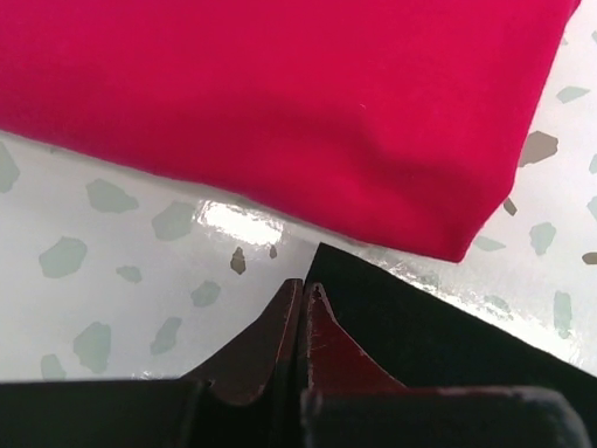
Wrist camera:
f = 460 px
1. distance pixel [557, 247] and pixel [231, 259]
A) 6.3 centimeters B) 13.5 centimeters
B
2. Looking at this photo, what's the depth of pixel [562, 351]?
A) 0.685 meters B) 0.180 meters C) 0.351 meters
B
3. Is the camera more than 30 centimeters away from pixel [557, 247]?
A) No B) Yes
A
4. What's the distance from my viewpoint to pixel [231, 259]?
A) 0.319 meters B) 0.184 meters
B
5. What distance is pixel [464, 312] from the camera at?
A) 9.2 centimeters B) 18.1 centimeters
B
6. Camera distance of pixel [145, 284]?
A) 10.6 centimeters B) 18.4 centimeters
B
